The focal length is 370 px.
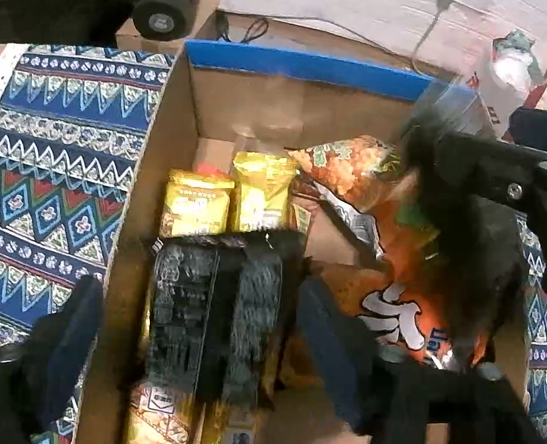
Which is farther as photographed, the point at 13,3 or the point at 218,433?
the point at 13,3

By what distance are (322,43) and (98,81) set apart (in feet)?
2.390

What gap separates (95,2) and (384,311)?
2.379 ft

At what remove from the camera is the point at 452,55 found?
2.758ft

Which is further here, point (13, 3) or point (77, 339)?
point (13, 3)

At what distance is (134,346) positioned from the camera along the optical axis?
0.196 metres

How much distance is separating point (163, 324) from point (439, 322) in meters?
0.143

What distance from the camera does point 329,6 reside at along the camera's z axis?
798 millimetres

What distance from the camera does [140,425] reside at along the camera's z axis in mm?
188

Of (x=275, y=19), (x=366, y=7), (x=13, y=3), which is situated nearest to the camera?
(x=13, y=3)

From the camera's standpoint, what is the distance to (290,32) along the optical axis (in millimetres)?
881

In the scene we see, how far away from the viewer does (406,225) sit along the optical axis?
7.88 inches

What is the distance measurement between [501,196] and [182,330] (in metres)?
0.157

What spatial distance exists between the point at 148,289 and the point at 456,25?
94.4 cm

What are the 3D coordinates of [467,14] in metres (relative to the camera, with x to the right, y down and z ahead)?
(0.520, -0.488, 0.713)

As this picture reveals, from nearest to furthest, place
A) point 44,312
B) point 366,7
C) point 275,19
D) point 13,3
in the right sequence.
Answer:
point 44,312
point 13,3
point 366,7
point 275,19

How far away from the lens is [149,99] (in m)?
0.321

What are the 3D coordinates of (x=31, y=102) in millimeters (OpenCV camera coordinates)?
(-250, -124, 305)

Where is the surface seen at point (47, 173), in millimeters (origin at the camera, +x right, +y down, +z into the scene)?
(-207, -43, 287)

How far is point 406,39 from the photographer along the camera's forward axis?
2.745 ft

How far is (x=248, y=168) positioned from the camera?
24.0cm

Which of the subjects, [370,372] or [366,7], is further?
[366,7]

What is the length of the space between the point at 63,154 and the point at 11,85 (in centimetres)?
12.3
